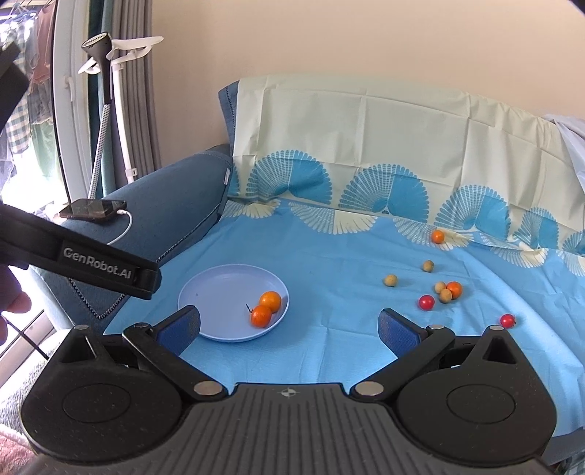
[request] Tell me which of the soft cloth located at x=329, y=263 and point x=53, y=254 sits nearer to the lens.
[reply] Point x=53, y=254
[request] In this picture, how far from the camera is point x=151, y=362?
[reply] Approximately 0.064 m
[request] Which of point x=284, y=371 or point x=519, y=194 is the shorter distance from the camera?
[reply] Point x=284, y=371
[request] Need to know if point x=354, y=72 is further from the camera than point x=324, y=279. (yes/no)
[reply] Yes
